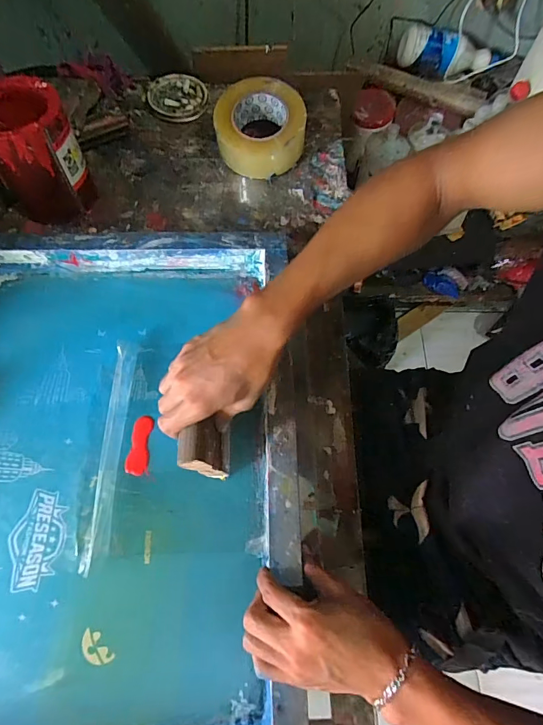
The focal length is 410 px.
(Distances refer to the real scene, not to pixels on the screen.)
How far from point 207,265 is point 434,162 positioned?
0.304 metres

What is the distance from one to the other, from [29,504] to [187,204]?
0.439 m

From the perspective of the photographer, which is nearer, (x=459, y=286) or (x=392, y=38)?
(x=392, y=38)

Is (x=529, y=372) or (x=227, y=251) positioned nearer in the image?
(x=529, y=372)

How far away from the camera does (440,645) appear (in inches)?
16.02

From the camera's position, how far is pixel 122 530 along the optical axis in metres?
0.420

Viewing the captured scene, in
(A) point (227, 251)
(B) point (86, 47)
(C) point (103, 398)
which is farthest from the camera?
(B) point (86, 47)

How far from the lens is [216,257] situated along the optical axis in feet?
1.749

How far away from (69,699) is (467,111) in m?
1.136

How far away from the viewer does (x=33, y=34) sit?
2.999 ft

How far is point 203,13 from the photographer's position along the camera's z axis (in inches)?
35.01

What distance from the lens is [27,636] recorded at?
38.2 centimetres

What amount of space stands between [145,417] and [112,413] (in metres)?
0.037

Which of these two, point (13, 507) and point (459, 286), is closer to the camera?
point (13, 507)

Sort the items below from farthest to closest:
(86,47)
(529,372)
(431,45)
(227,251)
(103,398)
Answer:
(86,47) → (431,45) → (227,251) → (103,398) → (529,372)

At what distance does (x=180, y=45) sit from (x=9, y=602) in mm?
1123

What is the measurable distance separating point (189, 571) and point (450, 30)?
109.6 cm

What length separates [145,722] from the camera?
0.361 meters

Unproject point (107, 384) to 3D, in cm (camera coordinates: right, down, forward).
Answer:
(-19.5, 2.6, 48.3)

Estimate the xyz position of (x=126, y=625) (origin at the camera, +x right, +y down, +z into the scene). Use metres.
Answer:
(-0.140, 0.253, 0.392)

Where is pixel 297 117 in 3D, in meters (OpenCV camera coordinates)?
(0.036, -0.344, 0.571)

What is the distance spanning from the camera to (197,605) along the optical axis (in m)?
0.402

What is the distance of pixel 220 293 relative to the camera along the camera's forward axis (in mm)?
537
